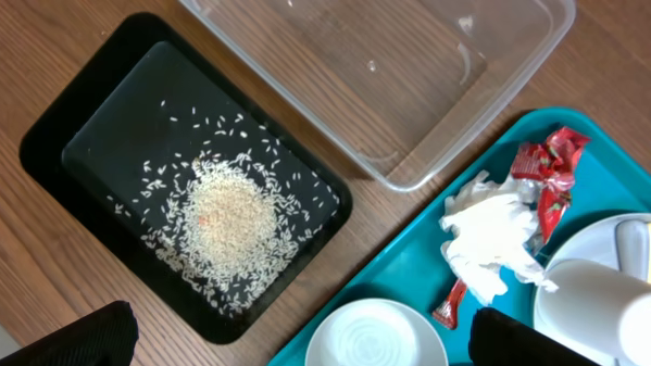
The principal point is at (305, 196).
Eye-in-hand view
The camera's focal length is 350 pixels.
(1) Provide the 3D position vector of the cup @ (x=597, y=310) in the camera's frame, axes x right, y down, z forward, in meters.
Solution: (0.225, 0.087, 0.269)
